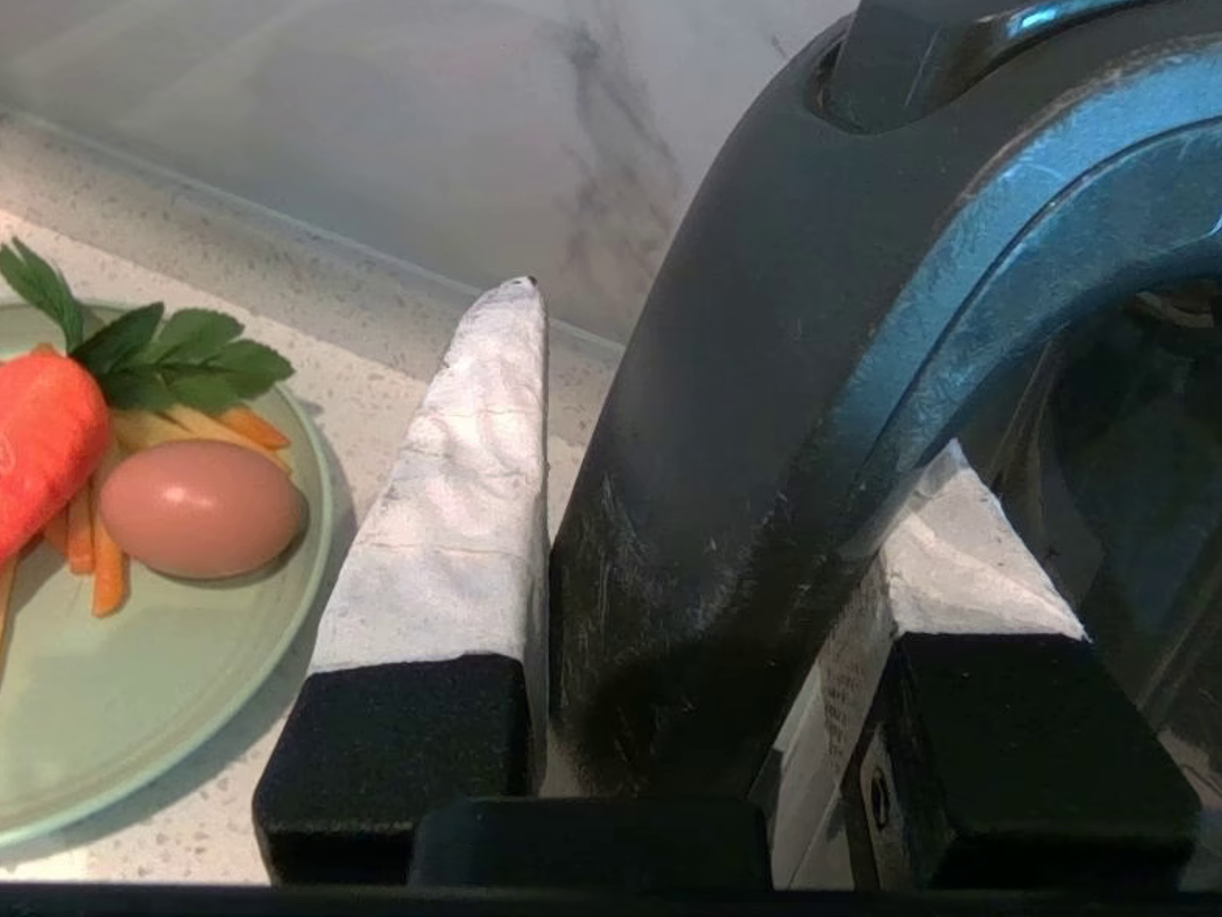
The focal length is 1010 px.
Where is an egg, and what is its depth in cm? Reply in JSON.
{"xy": [197, 501], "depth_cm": 31.7}
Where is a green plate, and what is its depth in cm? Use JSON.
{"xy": [120, 688], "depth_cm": 30.5}
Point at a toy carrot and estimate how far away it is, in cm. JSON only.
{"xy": [17, 454], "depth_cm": 30.6}
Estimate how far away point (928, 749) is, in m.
0.075
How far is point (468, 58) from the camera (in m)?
0.326
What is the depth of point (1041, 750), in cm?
7.4
